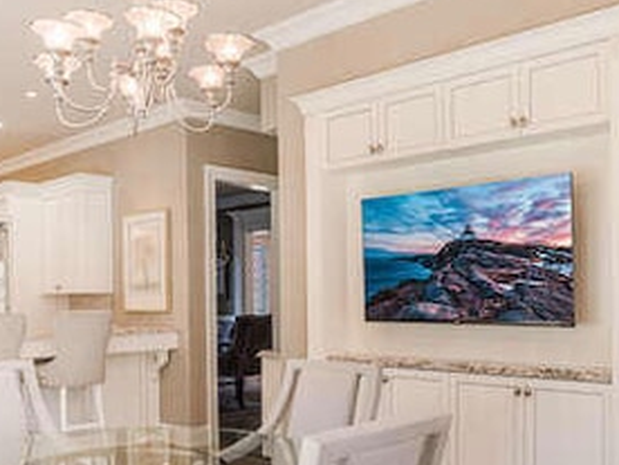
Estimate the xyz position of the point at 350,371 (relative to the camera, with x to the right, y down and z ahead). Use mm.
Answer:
(167, 577, 2908)

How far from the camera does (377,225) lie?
13.0 feet

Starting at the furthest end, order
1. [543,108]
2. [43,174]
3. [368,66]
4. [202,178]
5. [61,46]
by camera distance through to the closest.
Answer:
[43,174] → [202,178] → [368,66] → [543,108] → [61,46]

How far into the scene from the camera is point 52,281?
6735mm

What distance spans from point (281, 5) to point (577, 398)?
2.59 m

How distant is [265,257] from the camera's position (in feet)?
33.7

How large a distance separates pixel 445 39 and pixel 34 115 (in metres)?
4.11

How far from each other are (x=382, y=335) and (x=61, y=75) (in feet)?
7.51

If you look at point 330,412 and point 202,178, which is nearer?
point 330,412

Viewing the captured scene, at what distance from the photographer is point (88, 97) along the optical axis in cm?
591

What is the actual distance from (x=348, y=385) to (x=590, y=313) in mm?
1282

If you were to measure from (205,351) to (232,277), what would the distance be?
4280 millimetres

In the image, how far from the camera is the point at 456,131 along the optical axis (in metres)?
3.55

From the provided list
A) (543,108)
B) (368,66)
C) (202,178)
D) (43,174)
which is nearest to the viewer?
(543,108)

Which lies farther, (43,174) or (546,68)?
(43,174)

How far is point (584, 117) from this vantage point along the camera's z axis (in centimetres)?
316

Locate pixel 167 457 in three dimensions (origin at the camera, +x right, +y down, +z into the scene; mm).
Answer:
(-516, 810, 2485)

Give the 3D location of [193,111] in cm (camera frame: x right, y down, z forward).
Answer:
(-98, -100, 600)

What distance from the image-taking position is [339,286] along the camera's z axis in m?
4.19

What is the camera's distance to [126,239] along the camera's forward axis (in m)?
6.54

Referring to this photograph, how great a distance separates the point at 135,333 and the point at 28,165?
3.22 m

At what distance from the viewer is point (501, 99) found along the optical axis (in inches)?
134

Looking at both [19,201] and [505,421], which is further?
[19,201]
